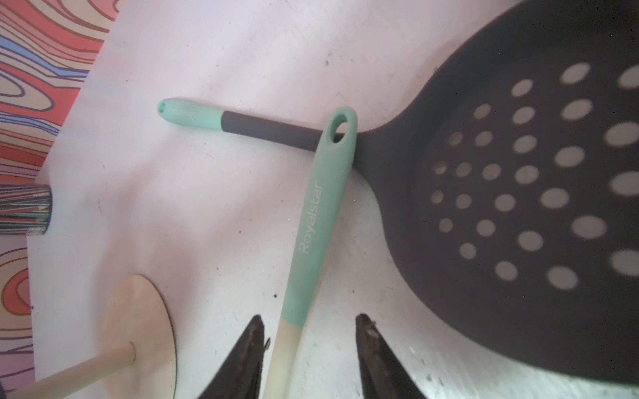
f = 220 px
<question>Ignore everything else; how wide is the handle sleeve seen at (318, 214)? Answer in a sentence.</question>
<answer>To fit around the handle sleeve seen at (318, 214), the fingers should spread 1.8 centimeters.</answer>
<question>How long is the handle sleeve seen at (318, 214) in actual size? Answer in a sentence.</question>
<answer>The longest visible dimension of the handle sleeve seen at (318, 214) is 11.5 centimeters.</answer>
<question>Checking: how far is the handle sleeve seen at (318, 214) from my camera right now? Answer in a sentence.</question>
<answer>Measured from the camera, the handle sleeve seen at (318, 214) is 11.7 centimeters away.</answer>
